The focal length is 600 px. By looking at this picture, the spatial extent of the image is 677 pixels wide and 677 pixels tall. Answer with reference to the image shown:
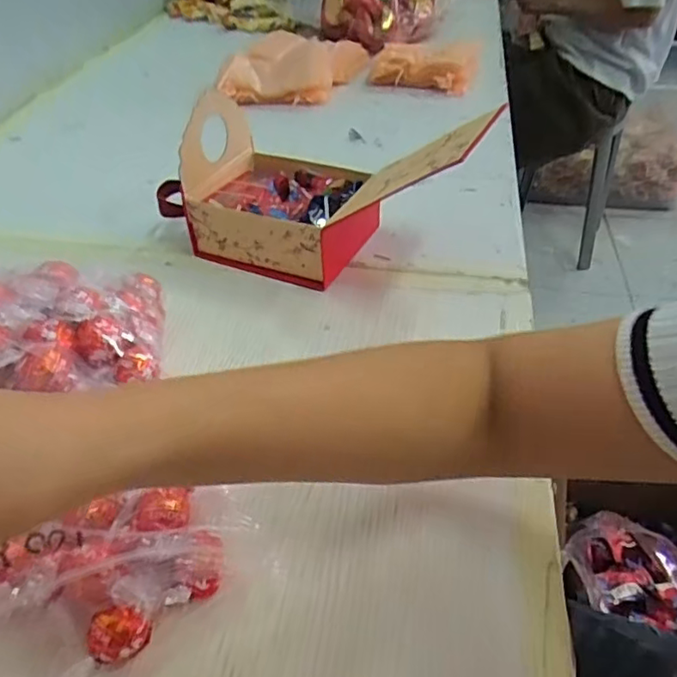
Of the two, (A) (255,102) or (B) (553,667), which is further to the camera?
(A) (255,102)

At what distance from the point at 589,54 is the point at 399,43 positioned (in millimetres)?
742

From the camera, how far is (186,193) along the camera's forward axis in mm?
526

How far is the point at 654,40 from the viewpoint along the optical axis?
1.406 m

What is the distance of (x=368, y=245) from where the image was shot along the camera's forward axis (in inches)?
22.06

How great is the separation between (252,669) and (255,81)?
0.776 meters

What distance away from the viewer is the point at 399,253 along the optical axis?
558 mm

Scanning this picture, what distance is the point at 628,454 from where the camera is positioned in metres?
0.268

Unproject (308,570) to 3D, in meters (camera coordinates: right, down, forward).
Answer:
(-0.016, 0.125, 0.321)

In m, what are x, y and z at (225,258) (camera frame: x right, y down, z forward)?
(-0.104, -0.074, 0.549)

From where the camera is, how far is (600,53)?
1.404 meters

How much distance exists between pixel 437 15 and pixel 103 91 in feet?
1.973

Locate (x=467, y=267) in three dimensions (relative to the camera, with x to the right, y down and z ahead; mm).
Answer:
(115, -63, 531)

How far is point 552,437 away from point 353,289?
0.871ft

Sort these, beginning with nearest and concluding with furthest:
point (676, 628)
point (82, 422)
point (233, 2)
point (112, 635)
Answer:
point (82, 422), point (112, 635), point (676, 628), point (233, 2)

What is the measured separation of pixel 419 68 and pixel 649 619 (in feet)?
2.632

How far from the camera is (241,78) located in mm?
848

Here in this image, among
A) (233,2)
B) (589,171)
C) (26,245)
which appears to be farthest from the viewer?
(589,171)

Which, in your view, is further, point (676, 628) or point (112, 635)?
point (676, 628)

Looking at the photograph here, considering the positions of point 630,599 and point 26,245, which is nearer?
point 26,245

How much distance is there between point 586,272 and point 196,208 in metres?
1.535

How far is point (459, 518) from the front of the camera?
1.156 feet

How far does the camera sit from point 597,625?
459 millimetres
